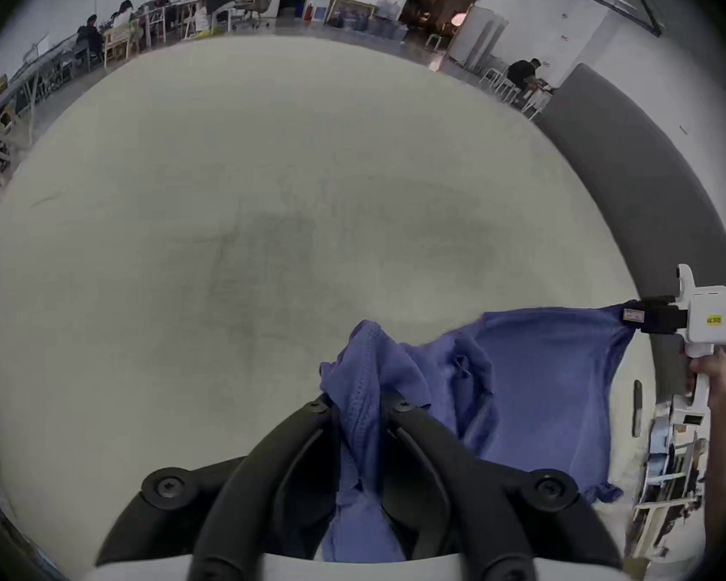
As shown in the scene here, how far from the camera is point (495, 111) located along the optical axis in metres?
0.69

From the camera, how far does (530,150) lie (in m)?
0.61

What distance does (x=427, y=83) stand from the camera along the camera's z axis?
585 mm

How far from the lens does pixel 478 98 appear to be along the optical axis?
709mm

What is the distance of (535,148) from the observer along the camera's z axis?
2.133 feet

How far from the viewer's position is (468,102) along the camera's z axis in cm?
61.5

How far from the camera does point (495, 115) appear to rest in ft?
2.15

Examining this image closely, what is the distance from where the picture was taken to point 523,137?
2.130ft

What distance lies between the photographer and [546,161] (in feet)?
2.06
